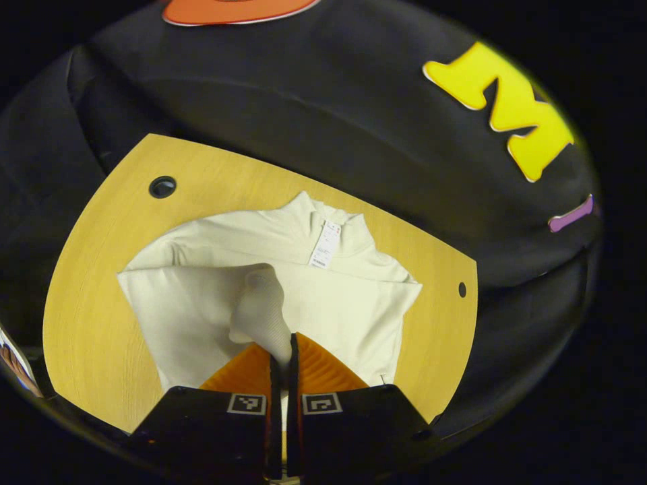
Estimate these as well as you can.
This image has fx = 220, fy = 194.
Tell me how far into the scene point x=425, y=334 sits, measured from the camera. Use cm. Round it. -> ~41 cm
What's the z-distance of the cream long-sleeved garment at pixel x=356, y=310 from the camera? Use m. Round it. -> ~0.35 m
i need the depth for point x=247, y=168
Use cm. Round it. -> ~39 cm
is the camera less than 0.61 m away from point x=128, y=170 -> Yes
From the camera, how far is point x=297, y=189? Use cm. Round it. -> ~41 cm
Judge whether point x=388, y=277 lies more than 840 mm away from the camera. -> No
